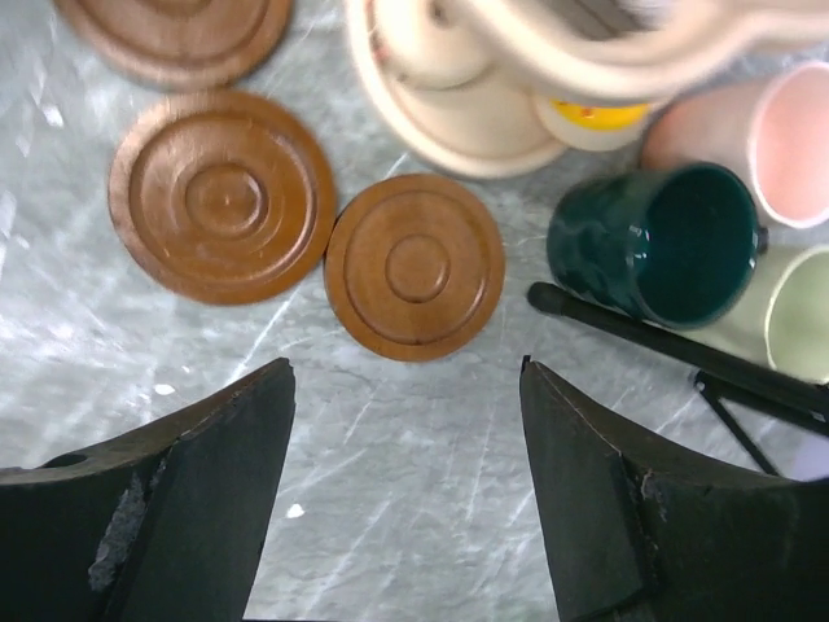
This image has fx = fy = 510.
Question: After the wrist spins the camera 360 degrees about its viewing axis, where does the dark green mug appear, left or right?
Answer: right

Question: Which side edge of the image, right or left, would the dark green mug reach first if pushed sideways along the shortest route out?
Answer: right

